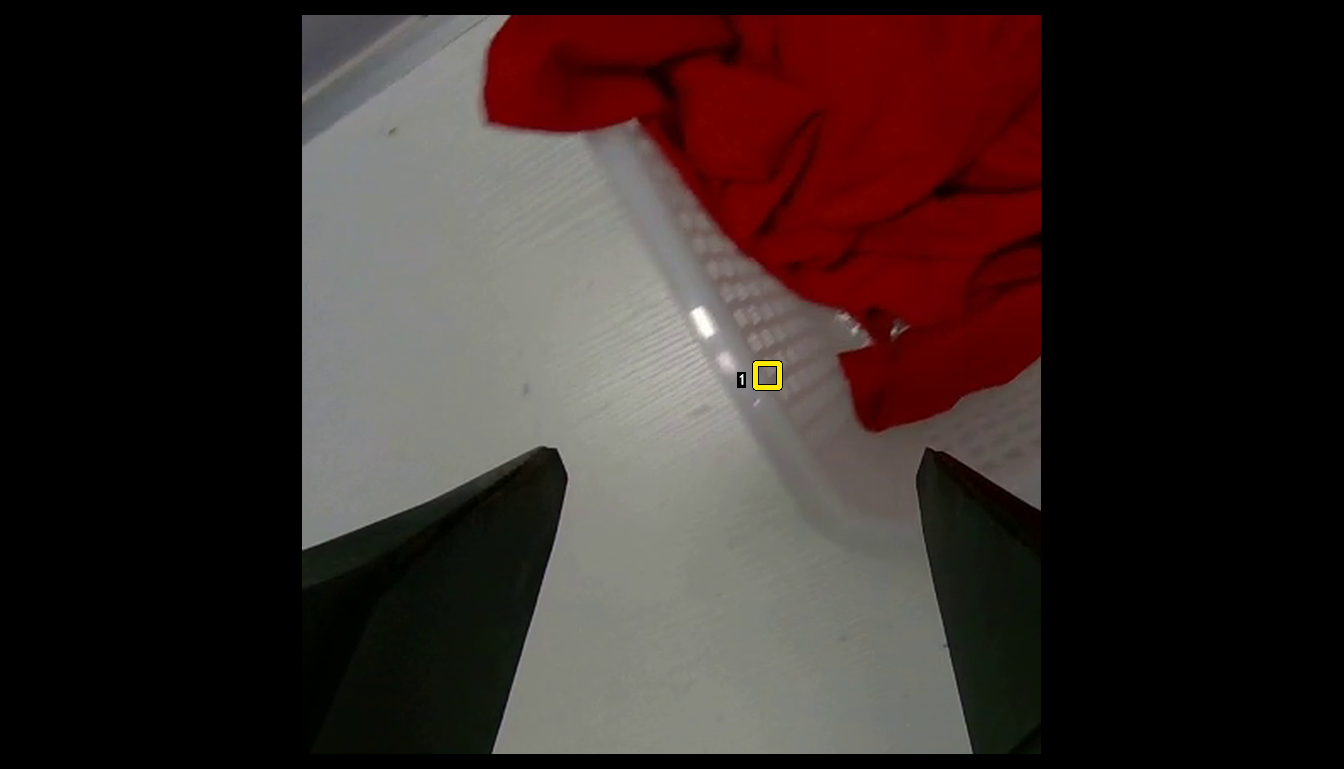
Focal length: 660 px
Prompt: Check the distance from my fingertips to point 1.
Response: ~0.09 m.

